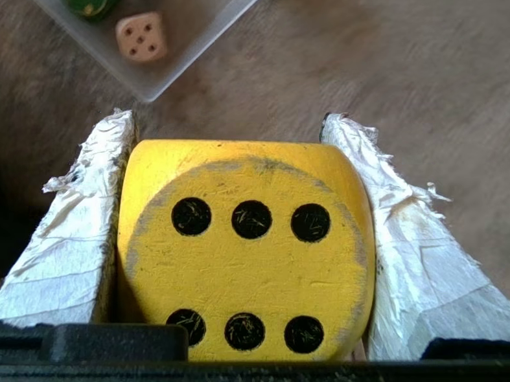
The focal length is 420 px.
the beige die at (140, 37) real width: 5.3 cm.
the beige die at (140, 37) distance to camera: 47.1 cm.
